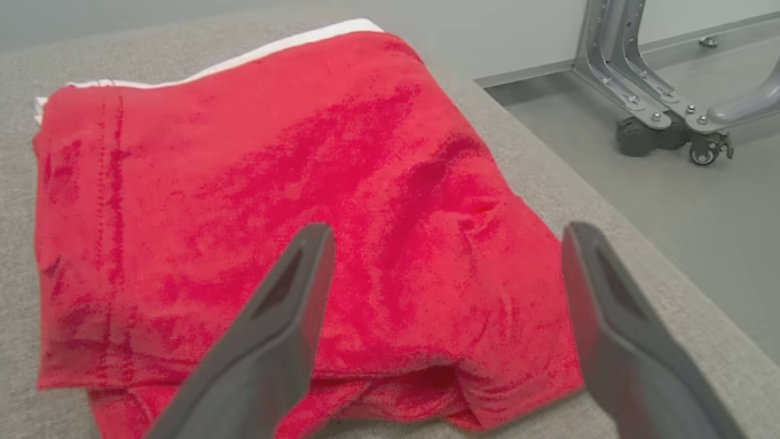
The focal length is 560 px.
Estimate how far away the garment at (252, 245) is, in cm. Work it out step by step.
Physical size ≈ 14.7 cm
Opposite edges: (39, 271), (533, 213)
Apparent size = √((533 − 39)² + (271 − 213)²) = 497 px
Distance from the camera = focal length × physical size ÷ apparent size = 560 × 14.7 ÷ 497 = 16.6 cm
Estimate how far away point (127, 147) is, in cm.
16.5
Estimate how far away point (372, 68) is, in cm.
22.3
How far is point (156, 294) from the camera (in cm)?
12.6
